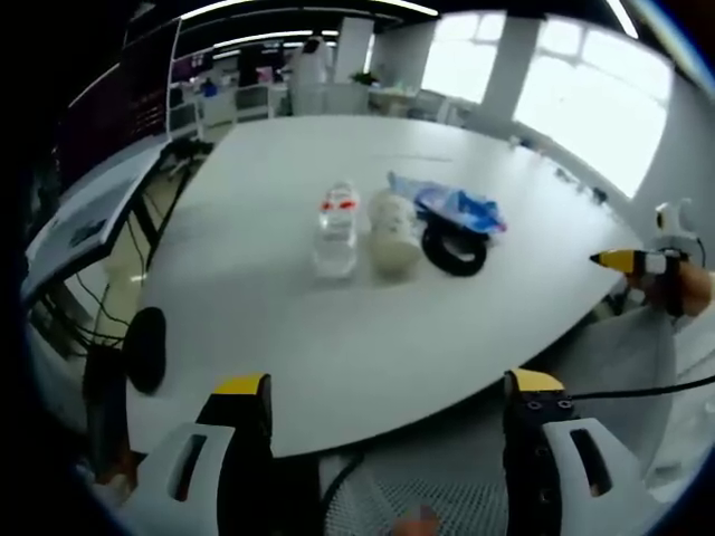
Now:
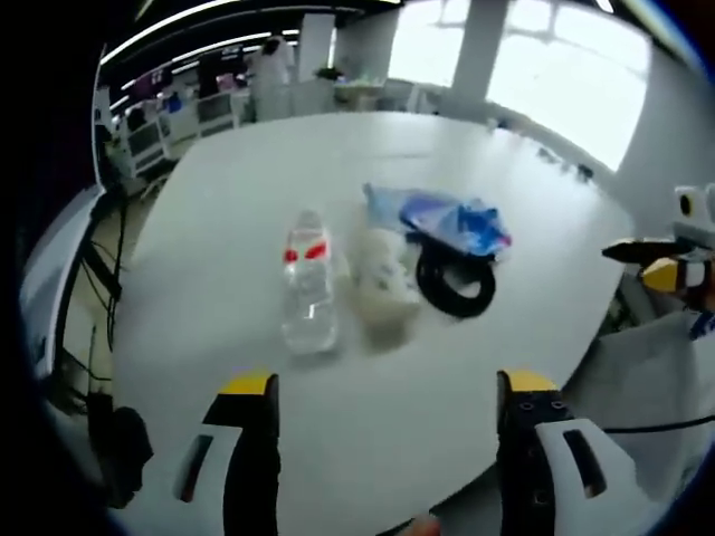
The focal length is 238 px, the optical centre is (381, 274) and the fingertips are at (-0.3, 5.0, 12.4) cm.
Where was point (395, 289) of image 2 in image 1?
[403, 234]
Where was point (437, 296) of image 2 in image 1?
[437, 257]
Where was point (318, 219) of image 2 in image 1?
[350, 187]
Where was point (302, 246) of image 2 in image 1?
[337, 200]
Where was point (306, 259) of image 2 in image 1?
[339, 209]
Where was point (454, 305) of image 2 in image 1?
[450, 265]
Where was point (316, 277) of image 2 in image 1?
[344, 223]
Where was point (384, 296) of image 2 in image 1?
[394, 239]
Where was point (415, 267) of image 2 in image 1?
[421, 235]
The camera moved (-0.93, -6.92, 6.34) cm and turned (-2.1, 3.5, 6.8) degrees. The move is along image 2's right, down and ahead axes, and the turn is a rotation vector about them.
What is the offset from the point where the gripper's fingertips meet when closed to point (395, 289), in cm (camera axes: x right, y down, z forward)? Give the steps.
Same point in image 1: (403, 234)
Lens distortion: small
Corrected for the turn = (403, 234) rotated by (2.1, -3.5, -6.8) degrees = (383, 224)
Shift in y = 224 - 289 = -65 px
Pixels from centre = 224 - 274 = -50 px
Depth = (focal length * move down - pixels from centre * move ahead) / shift = (238 * (-6.92) - (-50) * 6.34) / (-65) = (-1646.96 - (-317)) / (-65) = -1329.96 / (-65) = 20.5 cm
Right of the camera = (x - centre x) * depth / focal length = (395 - 381) * 20.5 / 238 = 1.2 cm
Down from the camera = (y - centre y) * depth / focal length = (289 - 274) * 20.5 / 238 = 1.3 cm
Offset = (right, down, depth) - fingertips = (1.2, 1.3, 20.5) - (-0.3, 5.0, 12.4) = (1.5, -3.7, 8.1) cm
Between the fingers? no
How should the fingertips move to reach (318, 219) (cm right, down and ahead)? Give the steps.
Same point in image 1: (350, 187)
Lens distortion: small
Corrected for the turn = (350, 187) rotated by (2.1, -3.5, -6.8) degrees = (324, 181)
Shift in y = 181 - 219 = -38 px
Pixels from centre = 181 - 274 = -93 px
Depth = (focal length * move down - pixels from centre * move ahead) / shift = (238 * (-6.92) - (-93) * 6.34) / (-38) = (-1646.96 - (-589.62)) / (-38) = -1057.34 / (-38) = 27.8 cm
Right of the camera ~ -7.6 cm
Down from the camera ~ -6.8 cm
Offset = (right, down, depth) - fingertips = (-7.6, -6.8, 27.8) - (-0.3, 5.0, 12.4) = (-7.3, -11.8, 15.4) cm
Between the fingers? no
